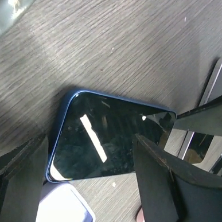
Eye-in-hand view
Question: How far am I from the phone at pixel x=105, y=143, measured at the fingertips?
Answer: 1.3 in

